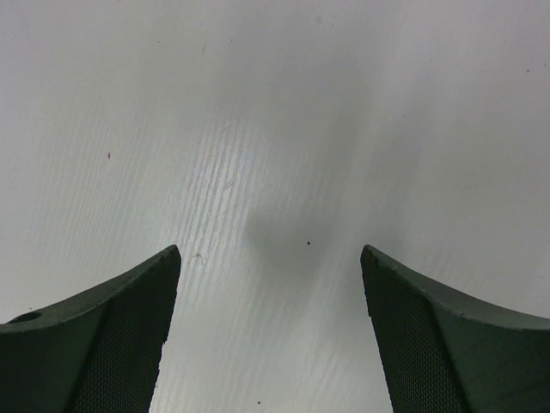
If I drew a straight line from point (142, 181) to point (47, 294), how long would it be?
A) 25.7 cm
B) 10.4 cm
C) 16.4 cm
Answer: B
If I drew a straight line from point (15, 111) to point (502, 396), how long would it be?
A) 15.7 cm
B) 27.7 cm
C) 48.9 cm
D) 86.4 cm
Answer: B
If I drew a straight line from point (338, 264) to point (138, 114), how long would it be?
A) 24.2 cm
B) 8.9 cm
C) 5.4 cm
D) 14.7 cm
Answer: D
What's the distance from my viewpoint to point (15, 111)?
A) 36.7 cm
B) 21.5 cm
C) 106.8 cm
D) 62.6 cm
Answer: B
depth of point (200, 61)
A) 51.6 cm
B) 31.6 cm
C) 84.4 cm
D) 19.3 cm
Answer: D
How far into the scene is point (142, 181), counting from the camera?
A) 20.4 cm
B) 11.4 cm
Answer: A
